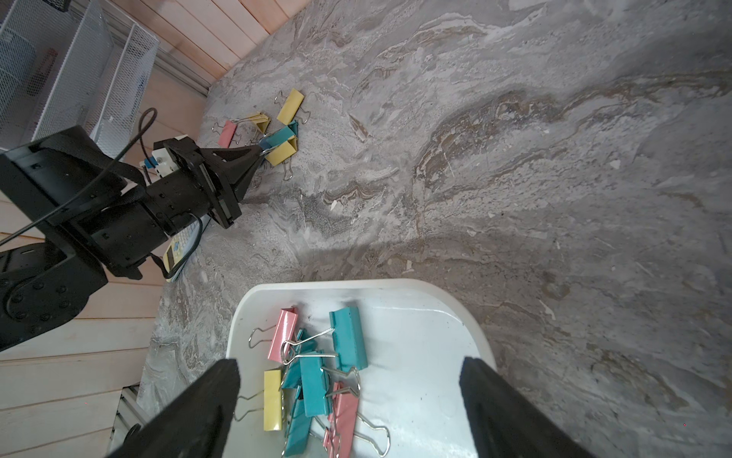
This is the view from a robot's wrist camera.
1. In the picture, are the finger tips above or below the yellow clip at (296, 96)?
Below.
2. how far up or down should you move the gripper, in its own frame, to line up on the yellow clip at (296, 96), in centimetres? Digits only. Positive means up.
7.8
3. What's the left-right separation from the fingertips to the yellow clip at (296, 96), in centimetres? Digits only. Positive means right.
-9.1
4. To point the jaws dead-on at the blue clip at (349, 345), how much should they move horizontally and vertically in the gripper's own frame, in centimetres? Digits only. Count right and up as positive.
(-0.3, -10.6)
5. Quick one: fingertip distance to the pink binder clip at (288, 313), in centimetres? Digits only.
20.3
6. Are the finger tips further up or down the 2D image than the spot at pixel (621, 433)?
Up.
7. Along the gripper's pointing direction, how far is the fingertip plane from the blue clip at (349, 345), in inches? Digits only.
3.9
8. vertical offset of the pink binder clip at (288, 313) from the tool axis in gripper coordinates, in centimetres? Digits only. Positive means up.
-11.8
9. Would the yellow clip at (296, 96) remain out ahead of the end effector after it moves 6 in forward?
Yes.
